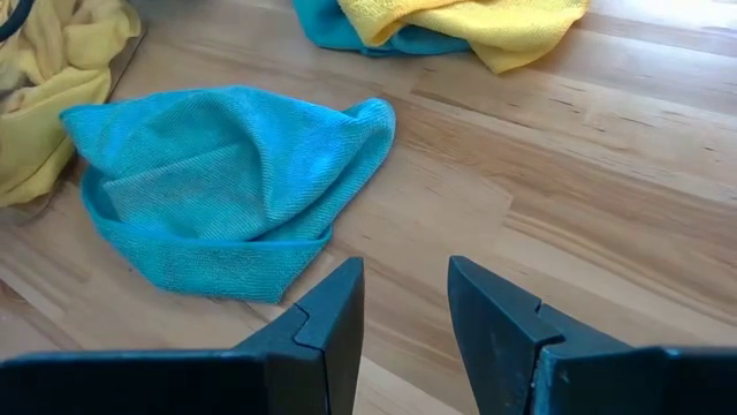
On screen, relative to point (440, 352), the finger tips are higher.
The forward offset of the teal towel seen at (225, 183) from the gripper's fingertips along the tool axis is 15.3 centimetres.
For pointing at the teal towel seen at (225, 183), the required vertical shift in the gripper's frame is down.
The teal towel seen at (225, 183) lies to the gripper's left.
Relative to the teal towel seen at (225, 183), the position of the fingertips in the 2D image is lower.
